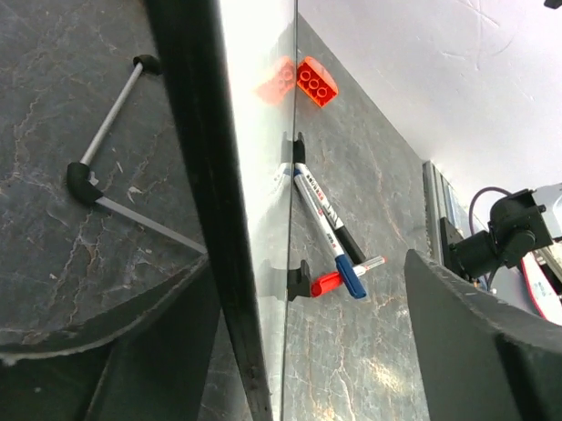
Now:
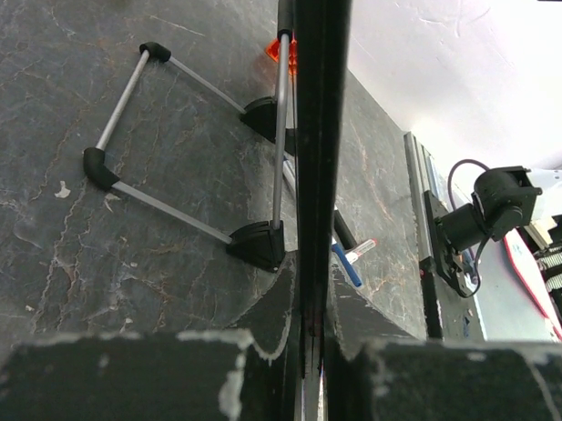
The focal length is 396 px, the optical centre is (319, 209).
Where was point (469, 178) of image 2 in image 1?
[487, 205]
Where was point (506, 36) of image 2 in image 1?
[526, 71]
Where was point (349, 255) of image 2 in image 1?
[357, 269]
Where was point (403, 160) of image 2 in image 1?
[420, 186]
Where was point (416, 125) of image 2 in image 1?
[436, 154]
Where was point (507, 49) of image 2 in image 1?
[527, 83]
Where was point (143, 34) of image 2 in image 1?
hidden
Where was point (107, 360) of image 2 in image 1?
on the gripper
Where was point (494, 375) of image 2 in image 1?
on the gripper
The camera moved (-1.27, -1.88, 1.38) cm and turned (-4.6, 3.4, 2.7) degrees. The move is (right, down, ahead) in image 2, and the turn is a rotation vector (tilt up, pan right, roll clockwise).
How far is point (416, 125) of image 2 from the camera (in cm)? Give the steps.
Same point in image 1: (436, 154)
Lens distortion: small
With the camera's turn undone = (436, 154) rotated by (4.6, -3.4, -2.7) degrees = (409, 117)
Shift in y = 117 - 125 = -8 px, too small to triangulate
Estimated depth ~ 84.8 cm
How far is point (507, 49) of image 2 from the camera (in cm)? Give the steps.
Same point in image 1: (527, 83)
Lens distortion: small
With the camera's turn undone = (527, 83) rotated by (4.6, -3.4, -2.7) degrees = (497, 42)
Shift in x = 497 - 507 = -10 px
Pixels from centre = 497 - 319 = 178 px
Depth = (focal length * move right - pixels from centre * move ahead) / shift = (396 * (-1.27) - 178 * 1.38) / (-10) = (-502.92 - 245.64) / (-10) = -748.56 / (-10) = 74.9 cm
